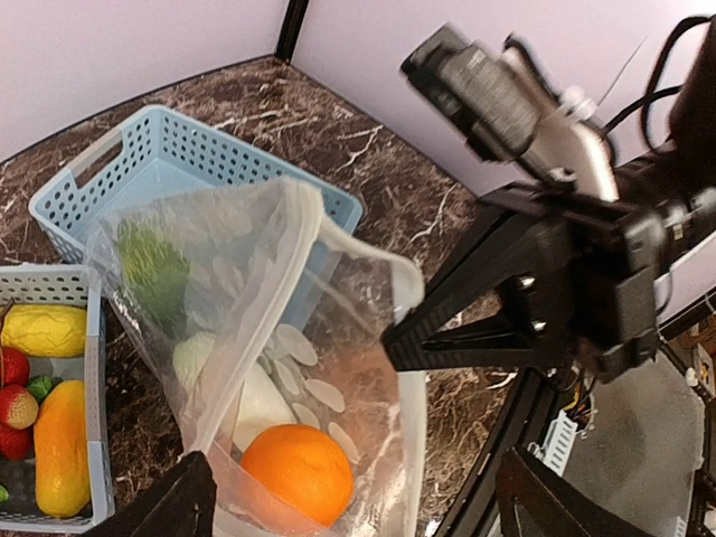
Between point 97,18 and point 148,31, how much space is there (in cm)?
10.0

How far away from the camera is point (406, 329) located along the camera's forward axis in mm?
152

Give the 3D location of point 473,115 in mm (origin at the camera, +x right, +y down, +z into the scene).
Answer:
(43, -53, 121)

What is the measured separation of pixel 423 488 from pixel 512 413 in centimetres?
15.6

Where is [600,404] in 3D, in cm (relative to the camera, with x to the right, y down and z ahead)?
(38.1, 20.2, 46.9)

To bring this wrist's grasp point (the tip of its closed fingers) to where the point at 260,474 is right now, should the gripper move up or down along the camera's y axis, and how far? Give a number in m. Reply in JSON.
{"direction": "down", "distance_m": 0.065}

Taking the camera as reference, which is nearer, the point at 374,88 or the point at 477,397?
the point at 477,397

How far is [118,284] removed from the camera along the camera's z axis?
0.897 ft

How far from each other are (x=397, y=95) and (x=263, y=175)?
1.357 feet

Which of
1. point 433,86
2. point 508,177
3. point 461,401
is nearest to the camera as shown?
point 433,86

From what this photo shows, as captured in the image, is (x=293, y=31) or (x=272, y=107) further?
(x=293, y=31)

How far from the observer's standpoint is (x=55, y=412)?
8.80 inches

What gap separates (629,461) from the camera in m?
0.426

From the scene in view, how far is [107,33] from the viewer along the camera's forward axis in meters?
0.411

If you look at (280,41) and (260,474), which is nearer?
(260,474)

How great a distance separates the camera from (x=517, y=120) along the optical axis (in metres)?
0.118

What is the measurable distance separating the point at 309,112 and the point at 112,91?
341mm

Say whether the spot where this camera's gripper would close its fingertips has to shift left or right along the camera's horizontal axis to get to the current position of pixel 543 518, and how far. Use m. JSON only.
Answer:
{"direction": "right", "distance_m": 0.040}

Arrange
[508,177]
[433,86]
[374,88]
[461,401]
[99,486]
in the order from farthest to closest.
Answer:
1. [374,88]
2. [508,177]
3. [461,401]
4. [99,486]
5. [433,86]

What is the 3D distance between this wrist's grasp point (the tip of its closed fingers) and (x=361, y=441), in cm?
12.4

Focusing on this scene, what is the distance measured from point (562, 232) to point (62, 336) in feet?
1.184

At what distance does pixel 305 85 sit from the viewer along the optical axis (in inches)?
26.79

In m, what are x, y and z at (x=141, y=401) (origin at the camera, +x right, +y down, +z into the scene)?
(-0.189, 0.119, 0.302)

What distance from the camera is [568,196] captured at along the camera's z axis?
13.5 cm

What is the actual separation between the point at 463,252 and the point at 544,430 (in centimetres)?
39.3

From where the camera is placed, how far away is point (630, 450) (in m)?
0.439

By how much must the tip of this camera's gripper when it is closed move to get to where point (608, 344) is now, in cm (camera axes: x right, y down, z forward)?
(9.4, -2.7, 2.6)
